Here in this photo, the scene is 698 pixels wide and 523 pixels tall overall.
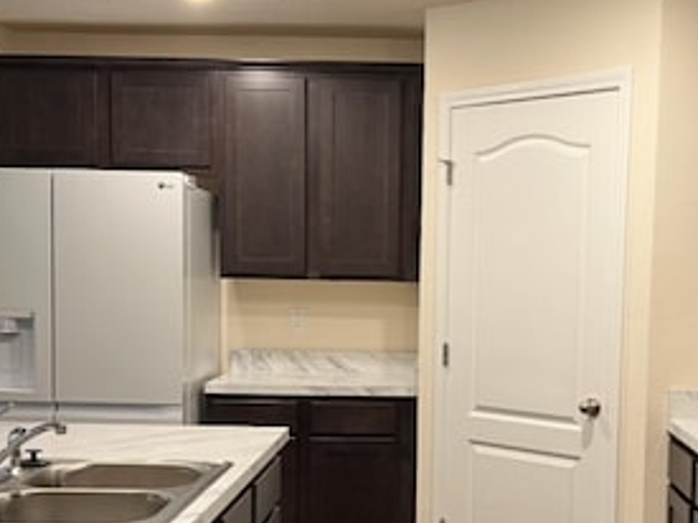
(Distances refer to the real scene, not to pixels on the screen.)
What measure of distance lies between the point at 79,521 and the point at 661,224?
2176 mm

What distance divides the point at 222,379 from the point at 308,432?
1.61ft

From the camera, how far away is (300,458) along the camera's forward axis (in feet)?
15.4

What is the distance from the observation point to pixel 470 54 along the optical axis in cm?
440

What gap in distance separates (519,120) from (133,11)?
1728 millimetres

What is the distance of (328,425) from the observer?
4.69 meters

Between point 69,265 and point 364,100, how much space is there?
1444mm

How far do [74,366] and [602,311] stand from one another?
82.3 inches

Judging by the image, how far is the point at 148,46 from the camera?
5.20m

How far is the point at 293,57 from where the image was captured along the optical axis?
5201 millimetres

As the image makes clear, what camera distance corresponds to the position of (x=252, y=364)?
17.0 ft

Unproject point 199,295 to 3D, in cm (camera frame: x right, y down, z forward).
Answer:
(-62, 15, 468)

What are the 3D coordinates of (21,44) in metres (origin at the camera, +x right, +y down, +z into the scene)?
(-1.47, -0.97, 5.23)

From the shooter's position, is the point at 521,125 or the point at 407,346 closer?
the point at 521,125

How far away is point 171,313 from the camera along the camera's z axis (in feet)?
14.5

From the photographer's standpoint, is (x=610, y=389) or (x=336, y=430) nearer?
(x=610, y=389)

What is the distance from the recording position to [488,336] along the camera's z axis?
13.9 ft

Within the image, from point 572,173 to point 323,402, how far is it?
147 centimetres

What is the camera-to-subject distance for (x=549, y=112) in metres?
4.08

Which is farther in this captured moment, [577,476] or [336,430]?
[336,430]

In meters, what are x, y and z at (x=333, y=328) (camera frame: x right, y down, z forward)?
(-0.07, 0.32, 5.19)
